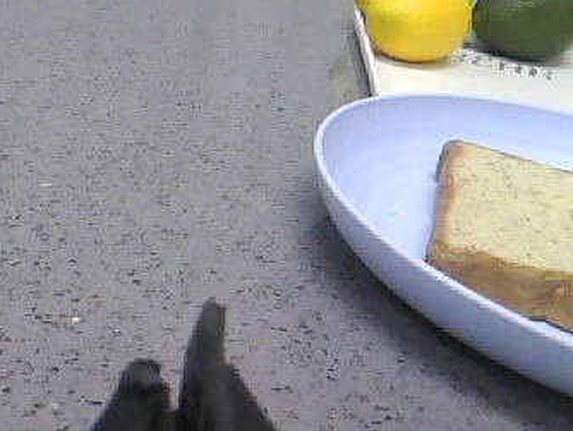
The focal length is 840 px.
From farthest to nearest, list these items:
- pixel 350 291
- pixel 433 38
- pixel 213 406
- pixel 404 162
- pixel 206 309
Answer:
pixel 433 38
pixel 404 162
pixel 350 291
pixel 206 309
pixel 213 406

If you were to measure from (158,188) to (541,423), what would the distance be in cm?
16.1

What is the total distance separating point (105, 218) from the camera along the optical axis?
297mm

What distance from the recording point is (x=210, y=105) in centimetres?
42.5

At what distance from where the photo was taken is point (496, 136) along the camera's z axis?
1.377 feet

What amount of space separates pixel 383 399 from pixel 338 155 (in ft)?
0.412

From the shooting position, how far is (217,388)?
0.105m

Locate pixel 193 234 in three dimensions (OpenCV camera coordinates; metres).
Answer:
(-0.034, 0.007, 0.302)

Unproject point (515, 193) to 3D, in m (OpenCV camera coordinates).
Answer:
(0.087, -0.008, 0.338)

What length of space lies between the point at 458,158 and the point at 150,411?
0.920 feet

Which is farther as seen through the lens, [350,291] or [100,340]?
[350,291]

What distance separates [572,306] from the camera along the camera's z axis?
287 mm

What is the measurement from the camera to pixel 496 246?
292mm

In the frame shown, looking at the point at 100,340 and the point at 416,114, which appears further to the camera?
the point at 416,114

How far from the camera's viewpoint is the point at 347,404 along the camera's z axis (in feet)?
0.774

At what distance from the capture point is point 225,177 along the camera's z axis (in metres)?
0.351

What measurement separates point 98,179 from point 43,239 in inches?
2.13

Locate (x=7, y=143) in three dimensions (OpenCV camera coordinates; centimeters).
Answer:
(-11.4, -3.0, 33.4)

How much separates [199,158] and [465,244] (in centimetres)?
12.7

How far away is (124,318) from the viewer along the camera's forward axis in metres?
0.246

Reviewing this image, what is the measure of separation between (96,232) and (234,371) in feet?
0.606

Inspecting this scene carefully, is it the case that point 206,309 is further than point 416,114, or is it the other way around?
point 416,114

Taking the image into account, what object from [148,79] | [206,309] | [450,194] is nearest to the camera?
[206,309]
